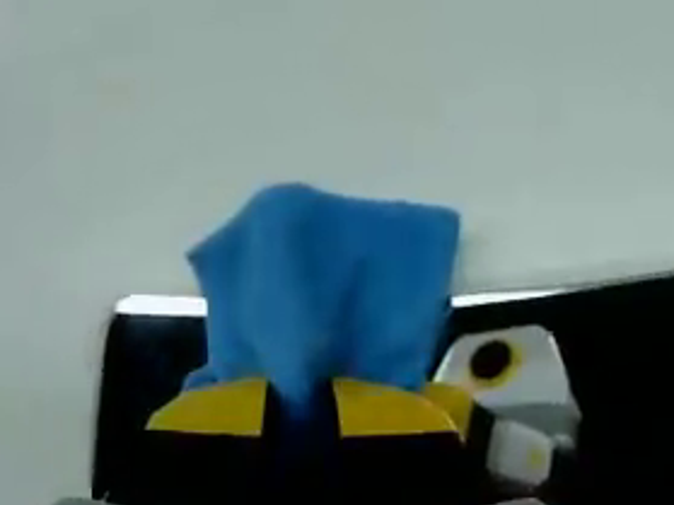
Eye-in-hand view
nearest to cam (the spot at (189, 303)|the crumpled blue cleaning cloth at (324, 281))	the crumpled blue cleaning cloth at (324, 281)
more distant of the spot at (334, 112) / the spot at (556, 192)	the spot at (334, 112)
the spot at (498, 27) vs the spot at (35, 199) nearer	the spot at (498, 27)
measured distance the spot at (334, 112) to the crumpled blue cleaning cloth at (324, 281)	71 millimeters
the spot at (276, 107) depth	173 millimeters
line length the spot at (498, 27) to the spot at (35, 199)	205 millimeters
